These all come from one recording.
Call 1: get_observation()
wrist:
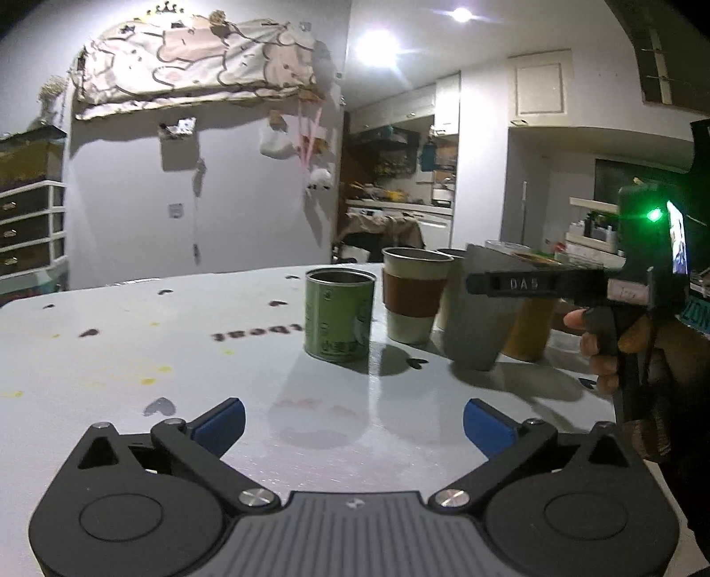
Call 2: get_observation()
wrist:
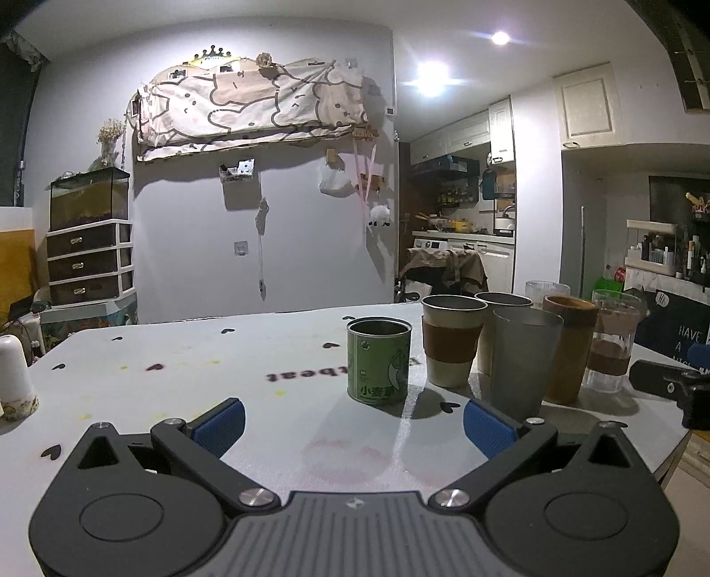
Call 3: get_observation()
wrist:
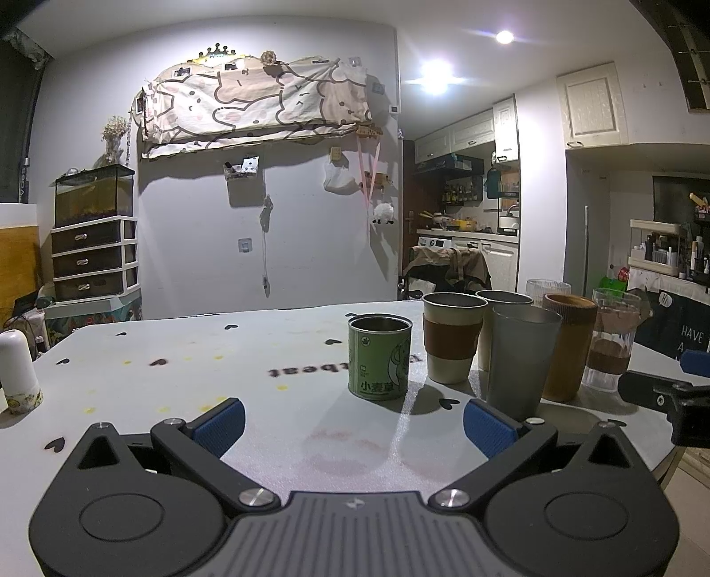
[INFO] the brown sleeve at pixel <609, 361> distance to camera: 325 millimetres
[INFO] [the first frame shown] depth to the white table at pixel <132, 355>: 295 millimetres
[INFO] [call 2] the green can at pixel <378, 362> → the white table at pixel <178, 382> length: 266 millimetres
